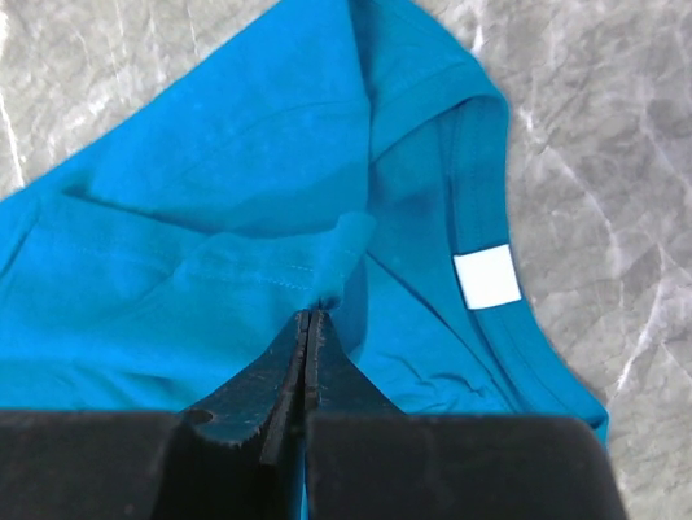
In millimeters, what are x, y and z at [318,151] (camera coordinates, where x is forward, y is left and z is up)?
(220, 12, 47)

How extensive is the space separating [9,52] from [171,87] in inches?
3.16

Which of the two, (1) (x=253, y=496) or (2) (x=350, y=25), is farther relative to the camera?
(2) (x=350, y=25)

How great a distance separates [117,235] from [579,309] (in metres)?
0.214

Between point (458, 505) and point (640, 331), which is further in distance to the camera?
point (640, 331)

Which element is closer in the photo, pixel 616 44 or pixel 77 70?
pixel 616 44

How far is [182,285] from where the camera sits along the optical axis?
0.764ft

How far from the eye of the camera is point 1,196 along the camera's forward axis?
0.243 meters

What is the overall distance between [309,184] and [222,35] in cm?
7.5

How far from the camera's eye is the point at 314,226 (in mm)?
223

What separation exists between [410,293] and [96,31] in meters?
0.183

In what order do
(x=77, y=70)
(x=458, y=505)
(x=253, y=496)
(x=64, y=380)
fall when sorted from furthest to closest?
(x=64, y=380) → (x=77, y=70) → (x=253, y=496) → (x=458, y=505)

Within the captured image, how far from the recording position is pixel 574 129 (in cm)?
21.4

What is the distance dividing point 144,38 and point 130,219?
0.081 m

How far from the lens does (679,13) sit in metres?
0.203

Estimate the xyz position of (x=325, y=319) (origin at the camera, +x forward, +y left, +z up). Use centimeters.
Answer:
(13.8, 0.6, -1.6)

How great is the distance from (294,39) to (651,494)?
0.266 m

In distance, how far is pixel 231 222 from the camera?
23.0 cm

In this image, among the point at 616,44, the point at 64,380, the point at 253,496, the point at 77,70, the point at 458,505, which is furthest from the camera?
the point at 64,380

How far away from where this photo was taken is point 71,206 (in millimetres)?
235

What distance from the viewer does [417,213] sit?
0.736 feet

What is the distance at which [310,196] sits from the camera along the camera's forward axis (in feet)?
0.733

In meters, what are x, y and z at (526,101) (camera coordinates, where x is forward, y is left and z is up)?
(0.214, -0.075, 0.066)
